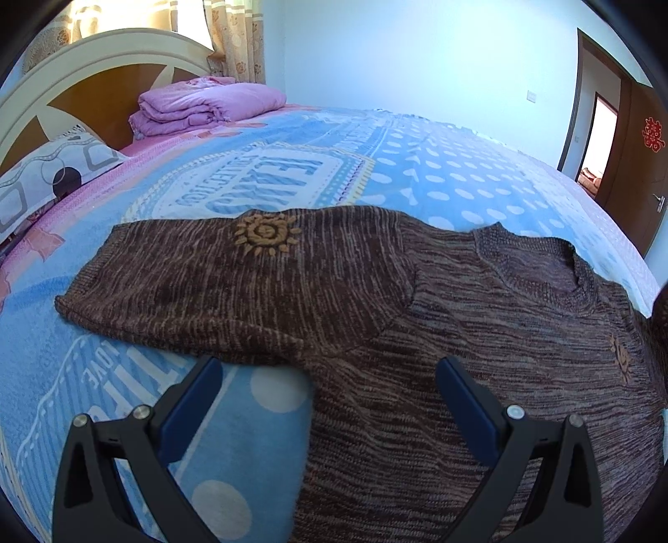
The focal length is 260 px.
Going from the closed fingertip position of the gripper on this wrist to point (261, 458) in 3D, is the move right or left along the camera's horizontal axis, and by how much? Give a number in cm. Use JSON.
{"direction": "left", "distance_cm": 3.0}

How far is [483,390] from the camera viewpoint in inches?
2.90

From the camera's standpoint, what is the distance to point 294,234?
8.19 inches

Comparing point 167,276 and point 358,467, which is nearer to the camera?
point 358,467

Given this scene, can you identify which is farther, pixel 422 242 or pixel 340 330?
pixel 422 242

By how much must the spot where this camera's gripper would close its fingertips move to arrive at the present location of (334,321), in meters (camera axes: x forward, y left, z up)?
(0.019, -0.005, 0.013)

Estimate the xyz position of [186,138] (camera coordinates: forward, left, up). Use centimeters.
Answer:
(51.5, 36.6, 38.2)

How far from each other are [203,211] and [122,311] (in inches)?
5.86

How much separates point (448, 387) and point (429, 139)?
66.1 centimetres

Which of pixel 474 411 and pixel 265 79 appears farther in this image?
pixel 265 79

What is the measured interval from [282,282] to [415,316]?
0.090m

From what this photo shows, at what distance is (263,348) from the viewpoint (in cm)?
12.7

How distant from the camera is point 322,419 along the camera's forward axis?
0.100 m

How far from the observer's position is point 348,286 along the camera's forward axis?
0.170 meters

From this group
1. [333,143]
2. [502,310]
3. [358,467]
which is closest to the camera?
[358,467]

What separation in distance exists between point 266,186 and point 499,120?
7.121 feet

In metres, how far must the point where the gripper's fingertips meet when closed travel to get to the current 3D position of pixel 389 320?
0.045

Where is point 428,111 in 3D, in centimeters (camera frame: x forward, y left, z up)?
(156.8, -81.1, 136.9)

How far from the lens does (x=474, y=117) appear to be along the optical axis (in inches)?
57.00

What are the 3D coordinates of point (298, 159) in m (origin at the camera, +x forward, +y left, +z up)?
(0.358, 0.042, 0.191)

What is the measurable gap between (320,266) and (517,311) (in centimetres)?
16.2

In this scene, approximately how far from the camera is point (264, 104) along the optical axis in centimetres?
82.1

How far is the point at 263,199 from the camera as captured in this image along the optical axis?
0.885ft

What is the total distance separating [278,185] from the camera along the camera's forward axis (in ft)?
0.972

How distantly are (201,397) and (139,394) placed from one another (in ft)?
0.219

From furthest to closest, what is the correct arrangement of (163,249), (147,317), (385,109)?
(385,109), (163,249), (147,317)

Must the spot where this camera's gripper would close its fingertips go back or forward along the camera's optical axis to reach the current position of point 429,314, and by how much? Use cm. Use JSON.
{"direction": "forward", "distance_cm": 2.3}
